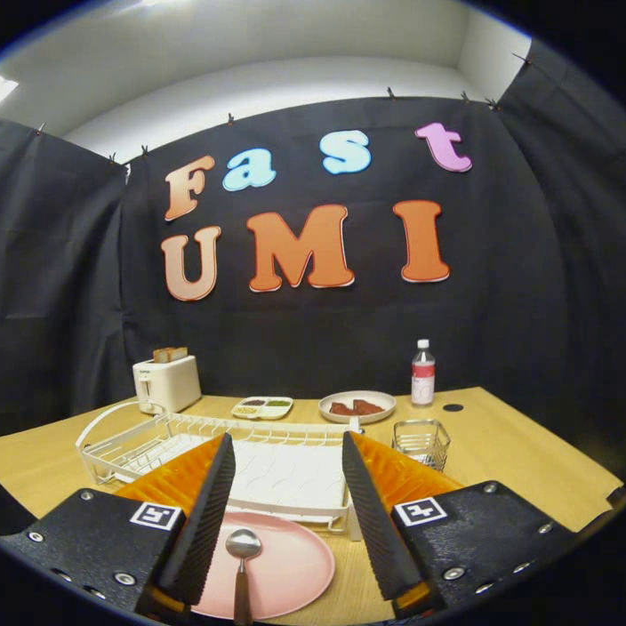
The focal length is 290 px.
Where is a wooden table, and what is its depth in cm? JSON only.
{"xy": [506, 458], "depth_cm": 29.7}
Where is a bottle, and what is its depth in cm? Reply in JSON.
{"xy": [421, 373], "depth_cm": 62.5}
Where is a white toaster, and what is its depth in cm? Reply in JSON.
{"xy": [165, 381], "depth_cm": 68.3}
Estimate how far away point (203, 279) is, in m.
1.001
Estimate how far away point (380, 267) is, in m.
0.829
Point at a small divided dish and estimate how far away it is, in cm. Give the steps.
Location: (261, 407)
Opposite edges: (232, 408), (292, 408)
Size in pixels = 292 - 232 = 60 px
Physical size ≈ 15.5 cm
Distance = focal length * physical size / size in pixels = 290 * 15.5 / 60 = 74.9 cm
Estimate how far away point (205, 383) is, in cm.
98.8
